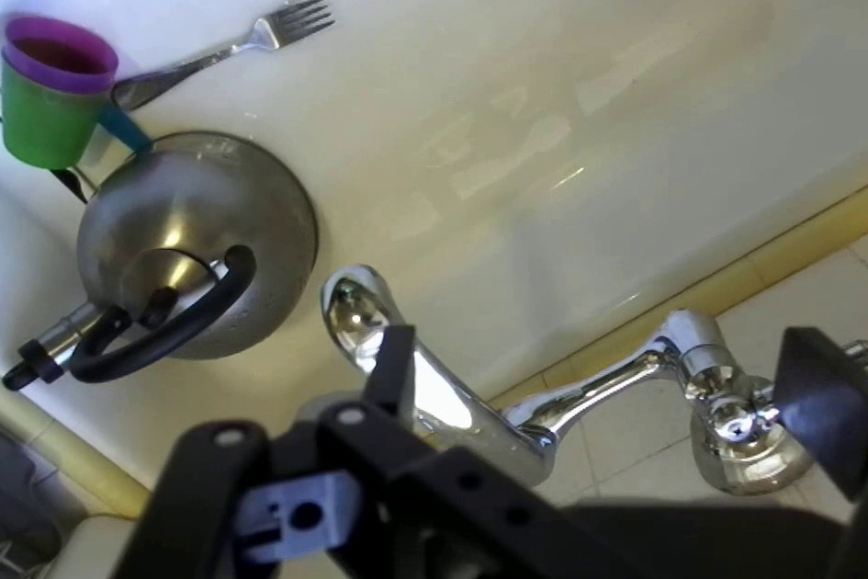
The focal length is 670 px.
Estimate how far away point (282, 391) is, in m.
0.70
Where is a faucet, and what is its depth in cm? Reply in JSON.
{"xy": [750, 458], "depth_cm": 37.1}
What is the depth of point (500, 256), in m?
0.64
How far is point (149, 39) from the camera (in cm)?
56.0
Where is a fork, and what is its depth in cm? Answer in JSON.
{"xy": [293, 21], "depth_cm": 55.5}
